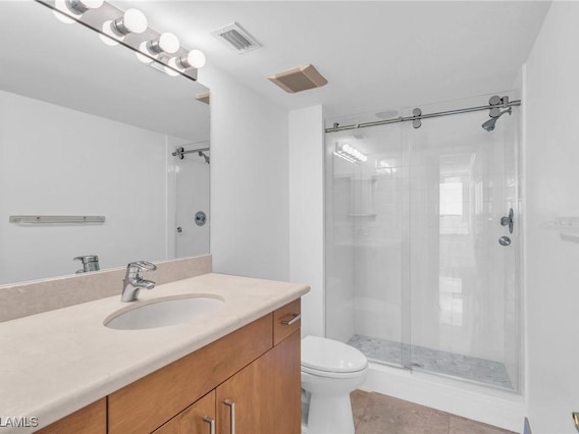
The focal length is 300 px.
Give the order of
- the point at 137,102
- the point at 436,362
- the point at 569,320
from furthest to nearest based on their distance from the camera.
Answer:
1. the point at 436,362
2. the point at 137,102
3. the point at 569,320

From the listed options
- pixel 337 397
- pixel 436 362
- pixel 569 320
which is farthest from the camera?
pixel 436 362

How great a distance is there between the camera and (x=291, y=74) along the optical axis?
5.92 ft

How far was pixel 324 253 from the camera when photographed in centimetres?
238

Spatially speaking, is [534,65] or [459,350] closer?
[534,65]

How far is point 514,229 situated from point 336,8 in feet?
6.16

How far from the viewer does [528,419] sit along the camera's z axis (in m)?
1.67

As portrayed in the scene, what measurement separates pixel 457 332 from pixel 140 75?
288 centimetres

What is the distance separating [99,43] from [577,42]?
1.76 metres

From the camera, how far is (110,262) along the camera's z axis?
4.06ft

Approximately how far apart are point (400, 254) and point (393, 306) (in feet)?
1.56

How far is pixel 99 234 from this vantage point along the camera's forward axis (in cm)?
121

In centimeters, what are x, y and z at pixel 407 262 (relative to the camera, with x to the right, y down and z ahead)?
(102, 39, 254)

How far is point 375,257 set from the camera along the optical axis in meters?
2.73

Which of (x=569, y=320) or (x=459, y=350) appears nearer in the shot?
(x=569, y=320)

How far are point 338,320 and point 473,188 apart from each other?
61.7 inches

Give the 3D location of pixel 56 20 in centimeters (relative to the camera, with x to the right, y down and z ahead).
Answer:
(-86, -73, 111)

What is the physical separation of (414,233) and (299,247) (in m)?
1.01

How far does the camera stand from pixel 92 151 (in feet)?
3.87

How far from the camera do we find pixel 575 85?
3.24 ft

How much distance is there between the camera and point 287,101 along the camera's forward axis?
7.51 feet

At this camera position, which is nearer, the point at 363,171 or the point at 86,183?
the point at 86,183

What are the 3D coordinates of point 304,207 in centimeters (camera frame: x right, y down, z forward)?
(12, -8, 243)
